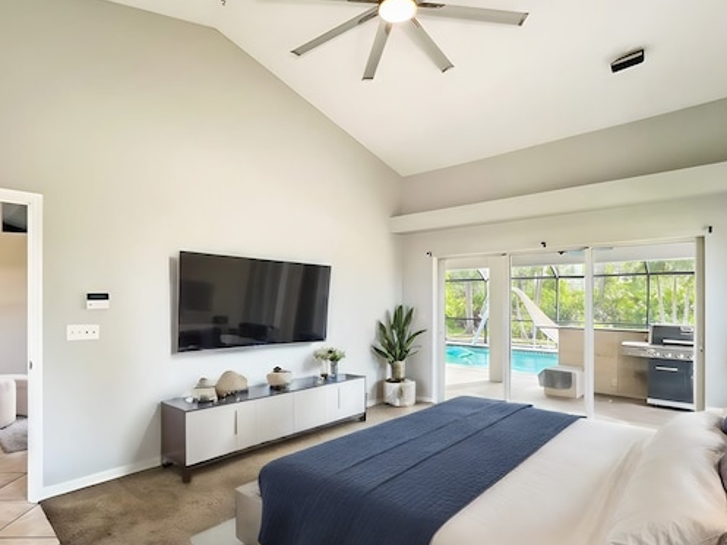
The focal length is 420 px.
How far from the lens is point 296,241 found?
16.2 ft

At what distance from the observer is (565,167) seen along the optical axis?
501cm

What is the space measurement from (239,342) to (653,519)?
3.60 m

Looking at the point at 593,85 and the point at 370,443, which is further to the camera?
the point at 593,85

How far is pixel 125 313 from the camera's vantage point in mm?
3517

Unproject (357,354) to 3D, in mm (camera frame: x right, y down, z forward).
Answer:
(-88, 1117, 5676)

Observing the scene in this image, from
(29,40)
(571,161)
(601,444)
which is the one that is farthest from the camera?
(571,161)

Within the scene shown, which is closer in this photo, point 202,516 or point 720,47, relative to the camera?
point 202,516

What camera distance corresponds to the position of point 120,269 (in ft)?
11.5

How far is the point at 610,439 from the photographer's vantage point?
8.95ft

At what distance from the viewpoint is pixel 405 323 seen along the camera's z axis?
6.06m

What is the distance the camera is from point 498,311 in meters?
5.85

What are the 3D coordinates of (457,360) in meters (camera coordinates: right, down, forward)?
(1.37, 1.31, 6.24)

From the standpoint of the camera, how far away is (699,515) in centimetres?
139

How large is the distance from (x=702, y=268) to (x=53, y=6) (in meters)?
6.02

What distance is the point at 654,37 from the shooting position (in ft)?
11.8

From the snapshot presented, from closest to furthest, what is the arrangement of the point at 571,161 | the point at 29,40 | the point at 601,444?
the point at 601,444, the point at 29,40, the point at 571,161

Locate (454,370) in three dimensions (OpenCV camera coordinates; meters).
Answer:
(1.34, 1.47, 6.28)

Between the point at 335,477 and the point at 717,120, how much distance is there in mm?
4717

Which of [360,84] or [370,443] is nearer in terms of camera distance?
[370,443]

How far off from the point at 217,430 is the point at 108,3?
3668 millimetres

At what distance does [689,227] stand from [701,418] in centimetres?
241

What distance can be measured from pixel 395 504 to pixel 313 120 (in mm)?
4537
